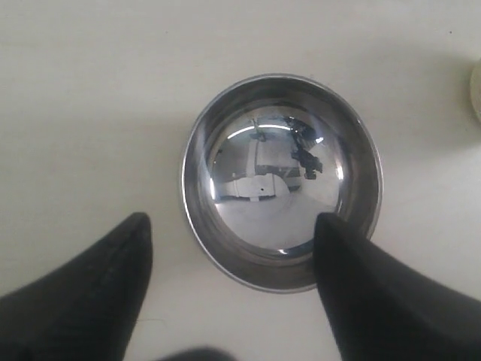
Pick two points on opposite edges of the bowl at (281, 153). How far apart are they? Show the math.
True size ≈ 13.5 cm
Edge pixels: (202, 247), (355, 111)
Size in the image = √((355 − 202)² + (247 − 111)²) = 205 px
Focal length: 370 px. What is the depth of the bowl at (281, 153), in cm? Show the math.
Depth = focal length × true size ÷ size in the image = 370 × 13.5 ÷ 205 = 24.4 cm
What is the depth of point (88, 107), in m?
0.282
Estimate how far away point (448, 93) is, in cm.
36.9
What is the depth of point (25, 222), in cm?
26.0
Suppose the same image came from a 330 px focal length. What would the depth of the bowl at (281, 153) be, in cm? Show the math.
Depth = focal length × true size ÷ size in the image = 330 × 13.5 ÷ 205 = 21.7 cm
